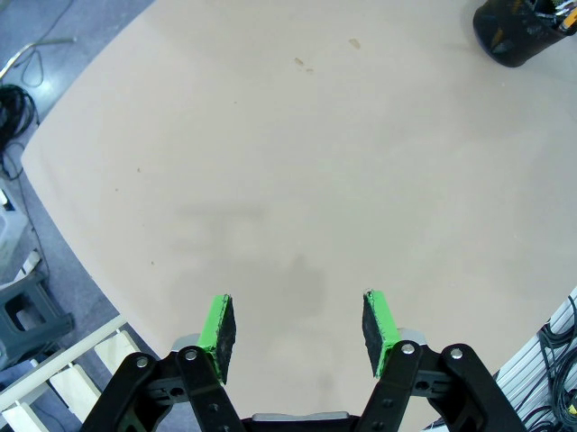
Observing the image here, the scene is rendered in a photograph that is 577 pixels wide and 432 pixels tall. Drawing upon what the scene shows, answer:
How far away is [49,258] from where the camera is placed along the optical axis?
1.154 meters

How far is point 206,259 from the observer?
12.11 inches

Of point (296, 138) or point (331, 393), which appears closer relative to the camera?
point (296, 138)

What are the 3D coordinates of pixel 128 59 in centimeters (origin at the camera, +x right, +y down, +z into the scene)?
(-16.7, -16.8, 28.5)

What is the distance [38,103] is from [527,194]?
1679mm

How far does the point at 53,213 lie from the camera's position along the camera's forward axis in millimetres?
305

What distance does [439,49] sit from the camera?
27.7 centimetres

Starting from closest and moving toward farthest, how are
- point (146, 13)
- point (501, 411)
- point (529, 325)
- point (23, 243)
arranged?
point (501, 411), point (146, 13), point (529, 325), point (23, 243)

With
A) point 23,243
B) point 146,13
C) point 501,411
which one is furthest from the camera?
point 23,243

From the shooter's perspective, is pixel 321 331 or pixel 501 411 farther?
pixel 321 331

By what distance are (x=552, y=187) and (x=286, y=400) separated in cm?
39.0

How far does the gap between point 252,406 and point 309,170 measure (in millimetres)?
264

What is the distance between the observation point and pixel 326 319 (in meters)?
0.312

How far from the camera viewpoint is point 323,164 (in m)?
0.294

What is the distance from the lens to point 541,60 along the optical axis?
0.271 meters

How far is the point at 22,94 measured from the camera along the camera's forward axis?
1077mm

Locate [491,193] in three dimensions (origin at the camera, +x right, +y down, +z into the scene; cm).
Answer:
(21.0, -2.9, 29.2)

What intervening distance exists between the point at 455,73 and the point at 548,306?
0.300m

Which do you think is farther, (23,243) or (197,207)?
(23,243)

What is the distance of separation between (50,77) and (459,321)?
1.646 meters

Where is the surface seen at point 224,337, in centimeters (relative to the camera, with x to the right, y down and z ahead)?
(-2.5, 4.6, 12.3)

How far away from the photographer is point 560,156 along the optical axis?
0.932ft

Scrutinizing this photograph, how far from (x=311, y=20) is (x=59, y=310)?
59.55 inches
